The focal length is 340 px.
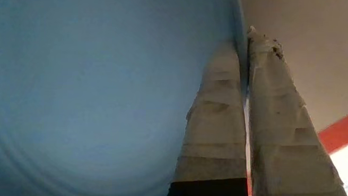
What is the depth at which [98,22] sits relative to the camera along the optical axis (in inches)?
6.66

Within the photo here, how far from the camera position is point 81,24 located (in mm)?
173

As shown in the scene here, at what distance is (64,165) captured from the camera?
0.622 ft

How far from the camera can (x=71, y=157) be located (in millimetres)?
188

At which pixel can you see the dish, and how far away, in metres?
(76, 52), 0.178 metres

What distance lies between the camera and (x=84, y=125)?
0.18 meters

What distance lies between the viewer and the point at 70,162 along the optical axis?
0.19 metres

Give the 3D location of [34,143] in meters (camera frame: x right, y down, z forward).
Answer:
(-0.073, 0.023, 0.194)

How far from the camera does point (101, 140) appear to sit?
182mm

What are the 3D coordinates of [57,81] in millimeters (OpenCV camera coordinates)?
(-60, -9, 185)

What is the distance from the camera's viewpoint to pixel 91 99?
0.18 meters
